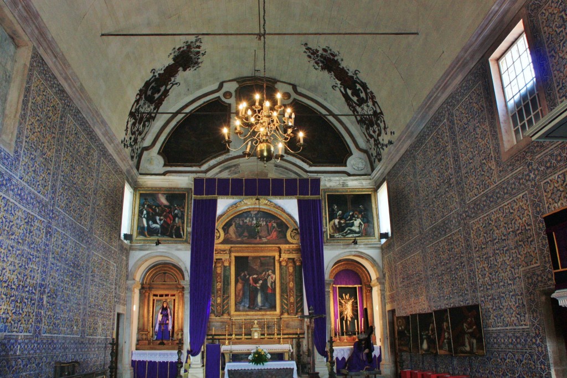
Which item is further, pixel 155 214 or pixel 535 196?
pixel 155 214

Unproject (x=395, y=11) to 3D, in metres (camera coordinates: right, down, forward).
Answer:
(2.57, -4.08, 10.86)

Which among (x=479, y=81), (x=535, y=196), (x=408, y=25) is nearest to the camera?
(x=535, y=196)

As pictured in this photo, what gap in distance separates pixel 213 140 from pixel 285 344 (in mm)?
7394

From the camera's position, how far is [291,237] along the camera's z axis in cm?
1780

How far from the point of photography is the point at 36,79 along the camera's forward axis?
8445mm

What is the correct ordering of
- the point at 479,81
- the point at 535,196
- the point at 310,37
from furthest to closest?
the point at 310,37
the point at 479,81
the point at 535,196

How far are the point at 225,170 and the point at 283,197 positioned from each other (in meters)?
2.72

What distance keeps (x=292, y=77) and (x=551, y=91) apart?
10610 mm

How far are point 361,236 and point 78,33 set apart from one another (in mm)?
10434

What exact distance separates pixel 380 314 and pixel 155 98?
33.5 ft

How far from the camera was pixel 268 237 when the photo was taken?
701 inches

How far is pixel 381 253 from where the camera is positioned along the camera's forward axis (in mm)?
15859

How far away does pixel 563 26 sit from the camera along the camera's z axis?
6.50 meters

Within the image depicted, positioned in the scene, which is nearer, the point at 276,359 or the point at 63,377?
the point at 63,377

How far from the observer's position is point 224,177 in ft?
53.8

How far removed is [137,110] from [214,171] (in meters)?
3.60

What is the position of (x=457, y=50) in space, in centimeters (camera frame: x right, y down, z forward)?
(343, -272, 928)

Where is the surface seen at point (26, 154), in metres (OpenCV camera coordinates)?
(-4.41, -0.60, 8.09)

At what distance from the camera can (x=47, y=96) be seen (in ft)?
29.3

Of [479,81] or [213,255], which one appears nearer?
[479,81]

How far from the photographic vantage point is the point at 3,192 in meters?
7.30

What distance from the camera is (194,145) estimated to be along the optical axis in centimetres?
1645
